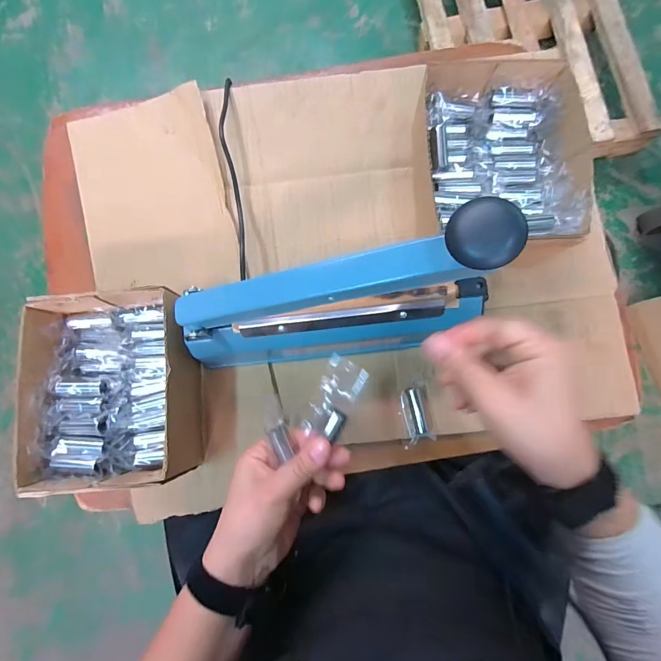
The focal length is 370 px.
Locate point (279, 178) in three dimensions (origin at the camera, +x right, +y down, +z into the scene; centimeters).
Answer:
(-6.5, -19.5, 47.3)

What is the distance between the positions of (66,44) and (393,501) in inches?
62.33

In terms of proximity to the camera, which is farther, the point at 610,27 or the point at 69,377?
the point at 610,27

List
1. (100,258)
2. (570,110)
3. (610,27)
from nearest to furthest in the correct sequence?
(570,110), (100,258), (610,27)

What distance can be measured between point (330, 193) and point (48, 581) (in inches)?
46.08

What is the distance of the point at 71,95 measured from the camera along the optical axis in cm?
112.8

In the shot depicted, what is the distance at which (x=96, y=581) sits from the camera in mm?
955

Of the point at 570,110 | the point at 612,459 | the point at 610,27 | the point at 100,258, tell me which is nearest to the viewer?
the point at 570,110

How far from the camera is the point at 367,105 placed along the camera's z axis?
1.567 feet

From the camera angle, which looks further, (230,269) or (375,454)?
(230,269)

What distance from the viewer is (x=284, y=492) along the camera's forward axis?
0.285 m

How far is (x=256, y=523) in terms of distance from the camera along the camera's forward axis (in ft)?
0.914

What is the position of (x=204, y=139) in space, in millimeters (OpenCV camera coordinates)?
(-159, -241, 467)

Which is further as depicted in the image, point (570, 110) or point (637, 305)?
point (637, 305)

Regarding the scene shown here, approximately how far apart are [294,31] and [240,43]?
17.6 cm

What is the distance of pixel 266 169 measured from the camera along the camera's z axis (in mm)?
476

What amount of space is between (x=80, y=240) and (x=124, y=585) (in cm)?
95.5

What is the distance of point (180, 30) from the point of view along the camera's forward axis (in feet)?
3.839

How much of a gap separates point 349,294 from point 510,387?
13.0 cm

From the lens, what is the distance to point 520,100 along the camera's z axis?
0.410 metres

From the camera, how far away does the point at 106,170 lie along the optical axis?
0.478m

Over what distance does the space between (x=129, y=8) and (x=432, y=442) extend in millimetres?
1577

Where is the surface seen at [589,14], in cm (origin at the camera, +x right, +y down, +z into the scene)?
(73.1, -89.3, 104.4)
